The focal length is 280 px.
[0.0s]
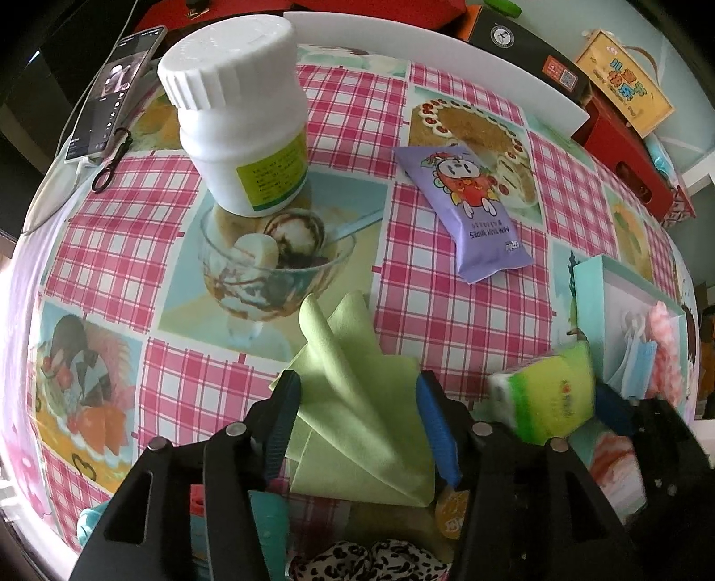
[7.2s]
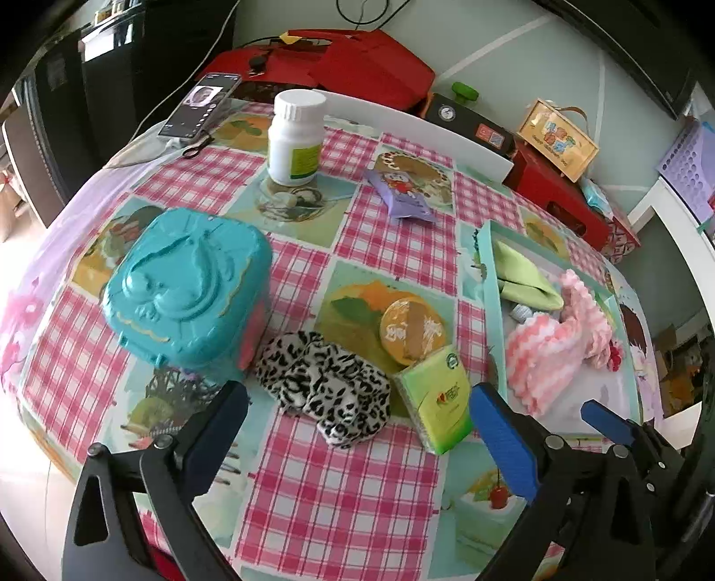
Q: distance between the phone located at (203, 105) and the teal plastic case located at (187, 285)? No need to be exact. ~385 millimetres
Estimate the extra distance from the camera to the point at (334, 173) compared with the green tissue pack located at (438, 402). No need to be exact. ~142 millimetres
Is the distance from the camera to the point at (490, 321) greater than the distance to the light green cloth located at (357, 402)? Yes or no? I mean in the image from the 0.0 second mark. yes
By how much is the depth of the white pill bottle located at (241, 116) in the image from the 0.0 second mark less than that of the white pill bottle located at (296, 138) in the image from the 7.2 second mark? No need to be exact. 149 millimetres
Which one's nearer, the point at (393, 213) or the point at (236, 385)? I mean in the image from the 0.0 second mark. the point at (236, 385)
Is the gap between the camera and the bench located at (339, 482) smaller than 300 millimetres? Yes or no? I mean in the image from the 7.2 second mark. yes
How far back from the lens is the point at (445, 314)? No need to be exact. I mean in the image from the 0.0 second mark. ~143 millimetres
